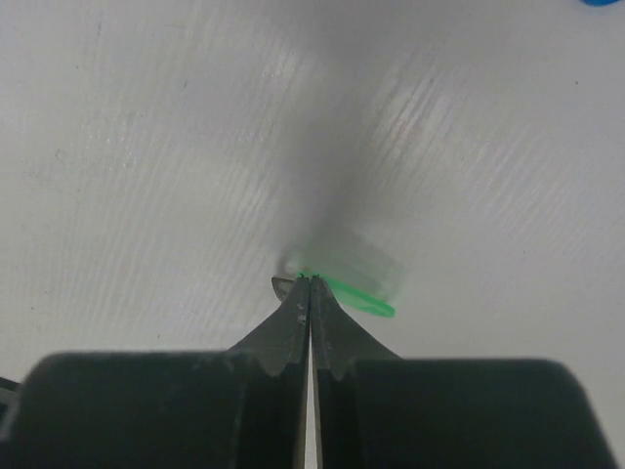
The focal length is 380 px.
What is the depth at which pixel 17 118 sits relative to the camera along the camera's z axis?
0.486 feet

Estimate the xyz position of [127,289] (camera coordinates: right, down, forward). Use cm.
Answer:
(-9.0, 2.4, 18.3)

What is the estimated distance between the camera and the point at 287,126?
0.145 metres

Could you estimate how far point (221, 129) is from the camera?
0.481 ft

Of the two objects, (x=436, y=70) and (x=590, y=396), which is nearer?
(x=436, y=70)

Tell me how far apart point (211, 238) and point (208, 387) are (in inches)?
5.59

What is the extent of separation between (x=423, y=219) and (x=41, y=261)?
0.176 meters

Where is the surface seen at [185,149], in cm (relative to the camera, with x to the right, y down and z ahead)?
(-5.1, -3.6, 15.1)

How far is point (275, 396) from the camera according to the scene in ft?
0.150

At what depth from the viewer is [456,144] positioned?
0.476 ft

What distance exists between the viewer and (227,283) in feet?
0.586

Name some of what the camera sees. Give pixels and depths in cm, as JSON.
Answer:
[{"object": "green-tagged key", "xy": [359, 296], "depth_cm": 17.5}]

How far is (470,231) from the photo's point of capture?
0.528ft

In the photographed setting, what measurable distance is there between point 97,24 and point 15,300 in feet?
0.463

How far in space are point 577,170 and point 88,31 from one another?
0.620ft

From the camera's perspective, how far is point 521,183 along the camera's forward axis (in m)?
0.151

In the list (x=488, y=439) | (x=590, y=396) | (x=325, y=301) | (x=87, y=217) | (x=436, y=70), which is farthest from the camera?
(x=590, y=396)

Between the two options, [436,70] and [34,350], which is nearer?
[436,70]
